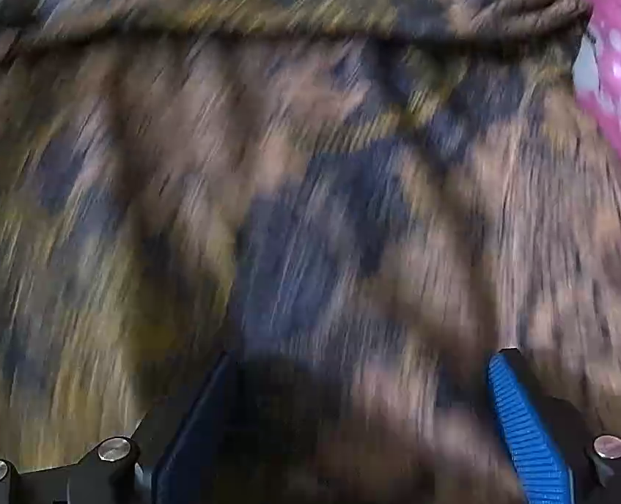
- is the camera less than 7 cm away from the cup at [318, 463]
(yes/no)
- I can't spot any cup.
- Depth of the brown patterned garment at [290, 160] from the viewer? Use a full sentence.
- From the lens, the brown patterned garment at [290, 160] is about 14 cm away.
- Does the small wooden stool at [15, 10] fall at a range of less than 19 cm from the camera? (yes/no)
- I can't see the small wooden stool here.
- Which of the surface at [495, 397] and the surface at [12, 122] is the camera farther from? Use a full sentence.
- From the camera's viewpoint, the farther of the surface at [495, 397] and the surface at [12, 122] is the surface at [12, 122].
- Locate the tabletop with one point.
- I can't find the tabletop in this picture.
